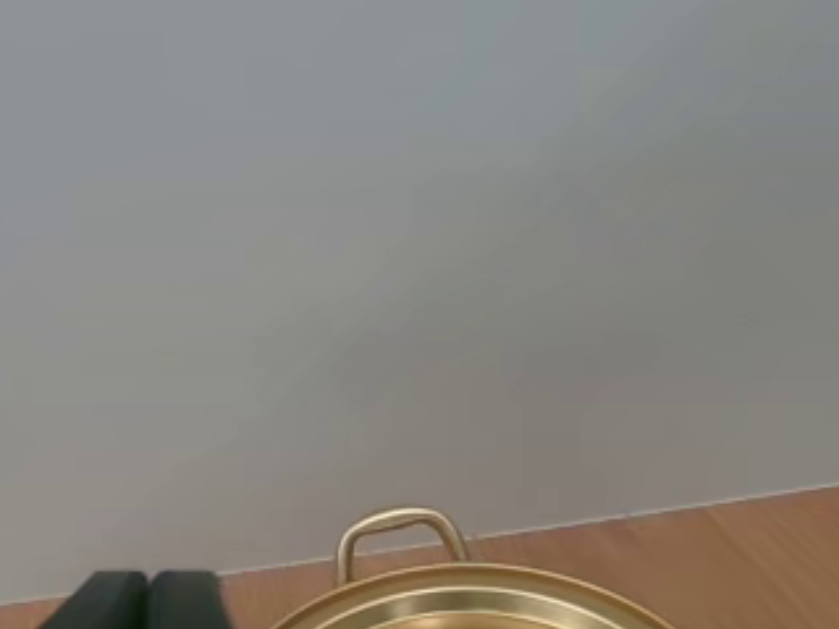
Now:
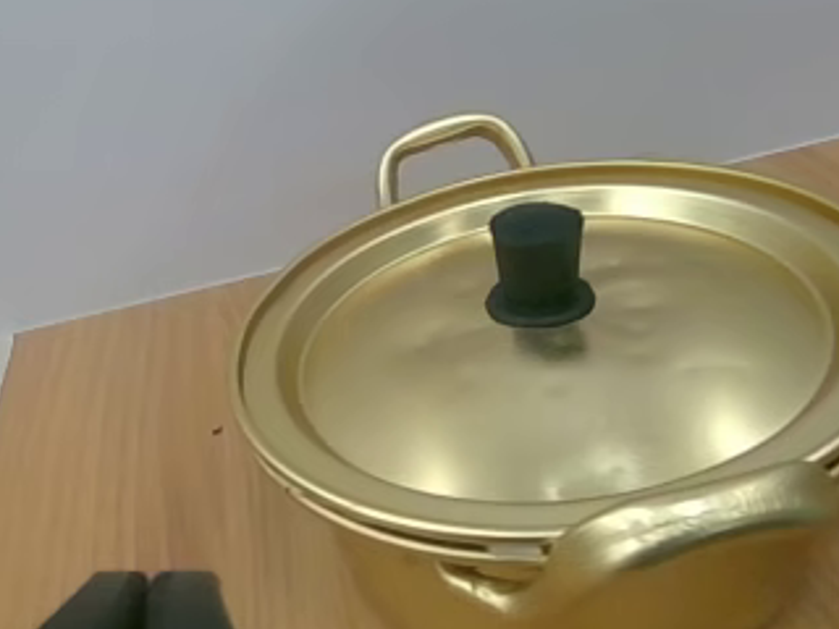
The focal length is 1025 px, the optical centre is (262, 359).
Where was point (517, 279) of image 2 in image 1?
out of view
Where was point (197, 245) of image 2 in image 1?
[167, 546]
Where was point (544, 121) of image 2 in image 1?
[479, 471]
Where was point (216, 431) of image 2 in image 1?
out of view
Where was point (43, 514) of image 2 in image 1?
out of view
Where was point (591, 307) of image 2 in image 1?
out of view
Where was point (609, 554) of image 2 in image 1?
out of view
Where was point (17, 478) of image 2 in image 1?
out of view
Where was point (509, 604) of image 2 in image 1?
out of view
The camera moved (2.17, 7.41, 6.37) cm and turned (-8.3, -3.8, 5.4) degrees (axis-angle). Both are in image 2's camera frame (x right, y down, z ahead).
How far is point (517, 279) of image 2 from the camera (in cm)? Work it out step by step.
Same point in image 1: out of view, so can't triangulate
Depth by eye ≈ 25.3 cm
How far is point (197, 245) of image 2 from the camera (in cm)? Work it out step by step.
Same point in image 1: (167, 546)
Lens distortion: small
With the camera's turn undone = (167, 546) rotated by (8.3, 3.8, -5.4) degrees = (247, 400)
Disparity in y = 400 − 245 = 155 px
Pixels from centre = 400 − 359 = 41 px
Depth = (focal length × move down − pixels from centre × move ahead) ÷ disparity = (1025 × 7.41 − 41 × 6.37) ÷ 155 = (7595.25 − 261.17) ÷ 155 = 7334.08 ÷ 155 = 47.3 cm
